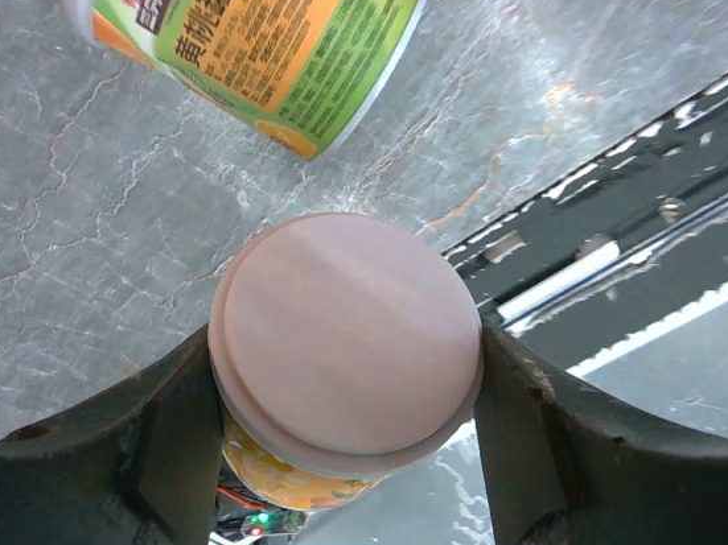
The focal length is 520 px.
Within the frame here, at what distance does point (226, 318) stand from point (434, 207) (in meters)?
0.16

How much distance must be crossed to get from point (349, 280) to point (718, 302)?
0.27 m

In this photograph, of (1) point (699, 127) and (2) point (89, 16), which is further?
(1) point (699, 127)

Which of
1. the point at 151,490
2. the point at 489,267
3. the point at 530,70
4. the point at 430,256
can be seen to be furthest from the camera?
the point at 489,267

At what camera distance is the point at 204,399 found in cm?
10.9

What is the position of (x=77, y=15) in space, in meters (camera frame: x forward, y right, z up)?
(0.134, -0.077, 0.069)

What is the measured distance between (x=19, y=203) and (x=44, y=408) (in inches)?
5.42

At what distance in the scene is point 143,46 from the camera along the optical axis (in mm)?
139

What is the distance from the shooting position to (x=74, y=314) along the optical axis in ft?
0.89

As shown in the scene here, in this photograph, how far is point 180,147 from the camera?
227mm

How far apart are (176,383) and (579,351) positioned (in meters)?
0.27

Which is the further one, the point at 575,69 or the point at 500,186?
the point at 500,186

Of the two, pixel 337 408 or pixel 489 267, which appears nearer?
pixel 337 408

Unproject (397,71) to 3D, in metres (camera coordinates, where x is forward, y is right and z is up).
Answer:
(0.216, 0.014, 0.085)

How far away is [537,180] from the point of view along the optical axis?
248mm

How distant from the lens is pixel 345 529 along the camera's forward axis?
392 mm

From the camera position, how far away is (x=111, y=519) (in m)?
0.07

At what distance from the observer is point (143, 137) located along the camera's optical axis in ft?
0.73

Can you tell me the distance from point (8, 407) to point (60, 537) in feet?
1.00

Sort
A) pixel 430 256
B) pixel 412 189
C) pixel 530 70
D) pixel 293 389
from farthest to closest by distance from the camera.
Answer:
pixel 412 189 → pixel 530 70 → pixel 430 256 → pixel 293 389

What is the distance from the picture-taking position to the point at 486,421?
0.395 feet

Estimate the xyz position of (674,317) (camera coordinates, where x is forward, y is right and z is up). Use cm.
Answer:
(29.7, 17.9, -2.6)

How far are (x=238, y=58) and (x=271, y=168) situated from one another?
0.10 m
